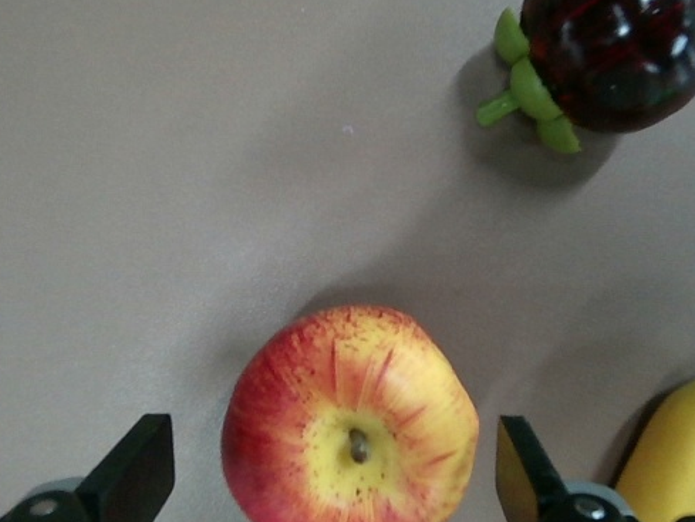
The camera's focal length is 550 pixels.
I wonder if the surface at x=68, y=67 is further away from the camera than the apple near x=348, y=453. yes
